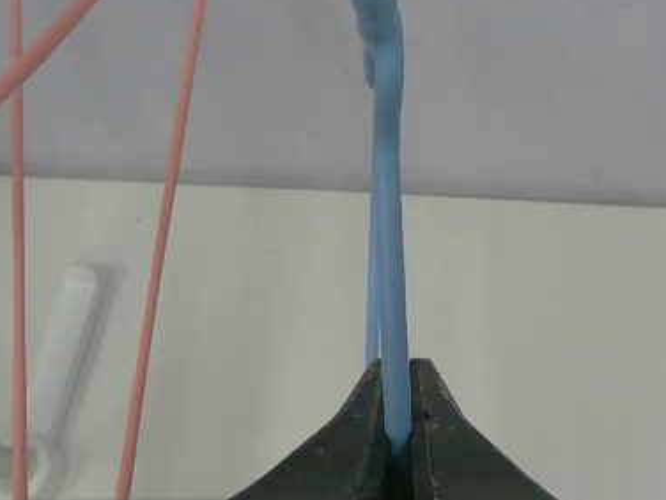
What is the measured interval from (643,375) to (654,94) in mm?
238

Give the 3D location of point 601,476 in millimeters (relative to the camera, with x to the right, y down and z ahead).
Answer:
(216, 182, 531)

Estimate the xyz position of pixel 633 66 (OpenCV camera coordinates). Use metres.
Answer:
(0.237, -0.145, 0.528)

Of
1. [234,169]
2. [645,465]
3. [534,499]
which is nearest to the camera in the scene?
[534,499]

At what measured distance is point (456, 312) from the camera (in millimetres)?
619

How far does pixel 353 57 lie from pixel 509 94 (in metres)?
0.133

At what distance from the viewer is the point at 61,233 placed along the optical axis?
70.3 centimetres

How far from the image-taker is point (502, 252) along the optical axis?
2.122ft

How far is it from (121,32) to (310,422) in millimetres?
346

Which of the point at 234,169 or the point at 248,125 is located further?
the point at 234,169

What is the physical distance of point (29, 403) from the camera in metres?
0.590

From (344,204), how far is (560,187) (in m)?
0.213

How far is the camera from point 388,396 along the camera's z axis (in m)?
0.116

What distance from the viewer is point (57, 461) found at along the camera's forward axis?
56.8 cm

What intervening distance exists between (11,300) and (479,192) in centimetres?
45.0

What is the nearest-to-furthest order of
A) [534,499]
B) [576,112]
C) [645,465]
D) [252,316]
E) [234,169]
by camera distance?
[534,499], [645,465], [576,112], [252,316], [234,169]

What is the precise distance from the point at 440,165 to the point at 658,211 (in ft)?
0.731

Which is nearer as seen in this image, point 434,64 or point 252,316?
point 434,64

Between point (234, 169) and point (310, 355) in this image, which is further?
point (234, 169)

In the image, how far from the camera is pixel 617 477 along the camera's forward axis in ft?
1.734

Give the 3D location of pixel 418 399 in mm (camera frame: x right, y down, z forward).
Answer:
(14, 25, 115)

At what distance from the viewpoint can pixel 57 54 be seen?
0.603m

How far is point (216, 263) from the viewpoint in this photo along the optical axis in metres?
0.670
